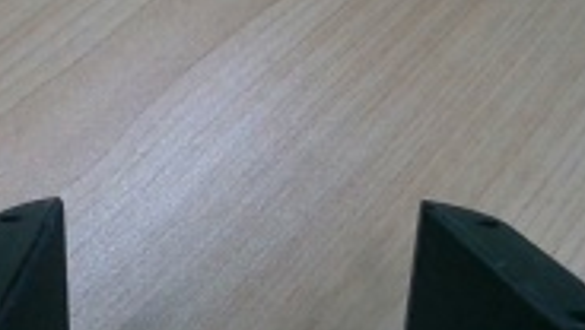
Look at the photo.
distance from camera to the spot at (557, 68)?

15.9 centimetres

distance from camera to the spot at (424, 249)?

9.7 centimetres

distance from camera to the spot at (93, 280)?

11.6 centimetres

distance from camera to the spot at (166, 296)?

11.7 centimetres

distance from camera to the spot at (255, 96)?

14.4 centimetres

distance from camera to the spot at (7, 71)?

13.9 centimetres

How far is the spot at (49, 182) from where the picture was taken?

12.6 centimetres

